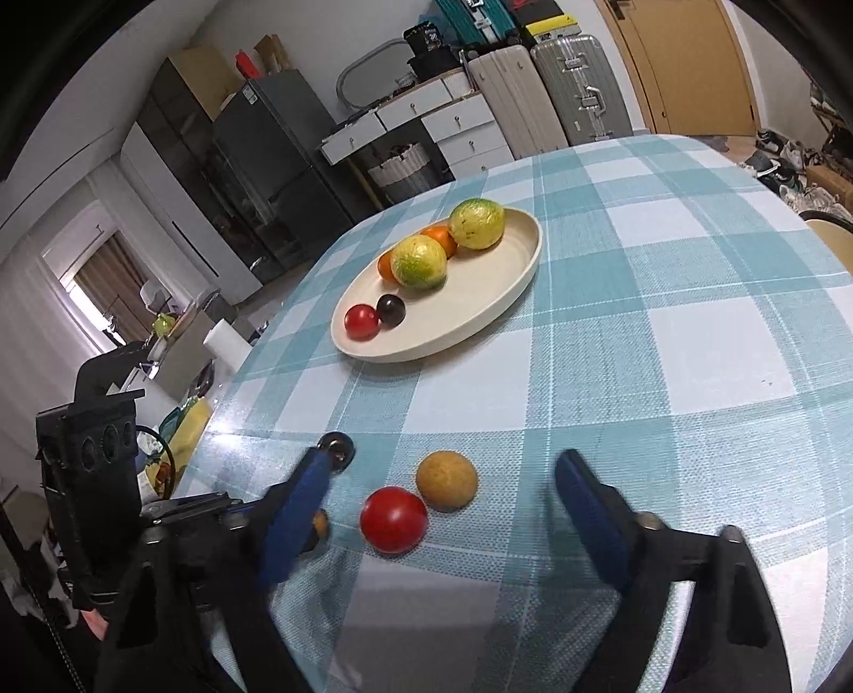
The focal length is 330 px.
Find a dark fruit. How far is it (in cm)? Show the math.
Position in the image: (389, 306)
Edge pixels: (391, 294), (391, 327)
Span in pixels = 327 - 294 = 33 px
Real span: about 2.8 cm
Depth = focal length * real span / span in pixels = 330 * 2.8 / 33 = 28.0 cm
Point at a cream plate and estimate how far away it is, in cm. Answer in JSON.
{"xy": [484, 282], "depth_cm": 25.6}
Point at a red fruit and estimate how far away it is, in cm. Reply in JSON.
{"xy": [392, 521], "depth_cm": 13.1}
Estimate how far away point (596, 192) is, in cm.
28.3
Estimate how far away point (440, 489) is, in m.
0.134
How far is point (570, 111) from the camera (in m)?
1.104
